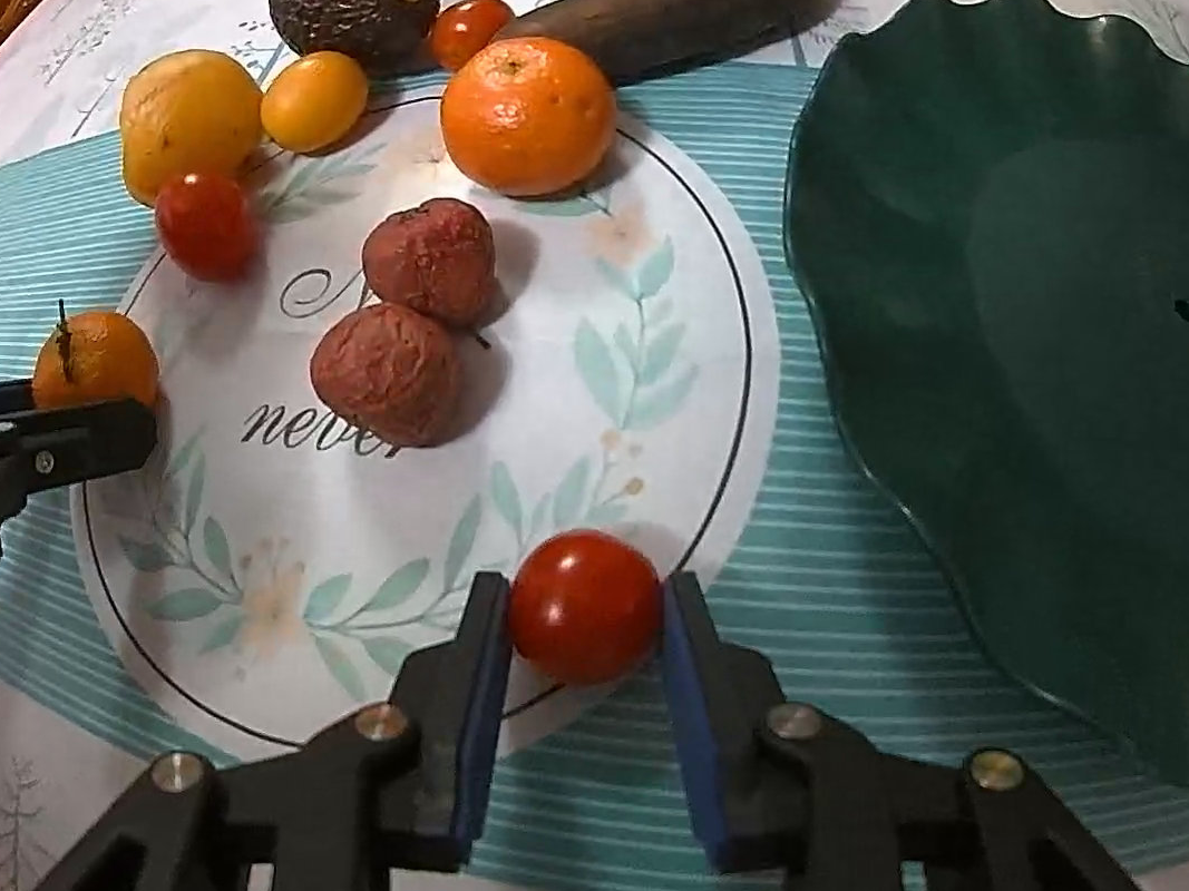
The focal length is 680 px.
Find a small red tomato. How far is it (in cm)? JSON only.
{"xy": [583, 617], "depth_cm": 10.7}
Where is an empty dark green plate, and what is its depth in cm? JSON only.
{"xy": [1138, 373], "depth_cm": 12.6}
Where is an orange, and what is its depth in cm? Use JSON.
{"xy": [97, 355], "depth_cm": 14.2}
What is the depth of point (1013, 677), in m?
0.089
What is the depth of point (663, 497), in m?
0.138
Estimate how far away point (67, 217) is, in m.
0.219
